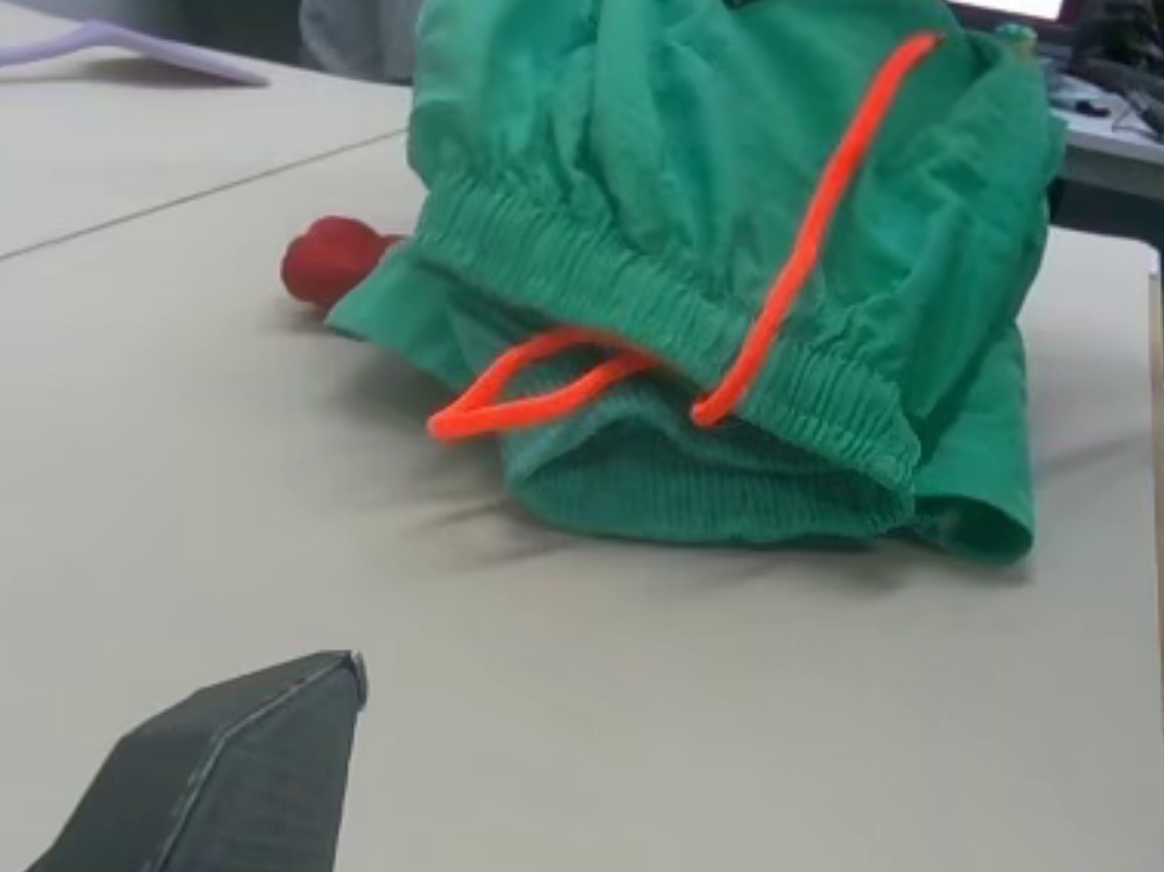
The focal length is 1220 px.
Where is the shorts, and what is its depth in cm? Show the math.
Position in the image: (737, 217)
Edge pixels: (421, 181), (1044, 229)
Span in the image = √((1044 - 421)² + (229 - 181)²) = 625 px
True span ≈ 16.4 cm
Depth = focal length × true span / span in the image = 1220 × 16.4 / 625 = 32.0 cm
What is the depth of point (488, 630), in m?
0.252
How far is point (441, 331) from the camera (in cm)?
32.0
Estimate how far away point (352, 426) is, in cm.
32.9
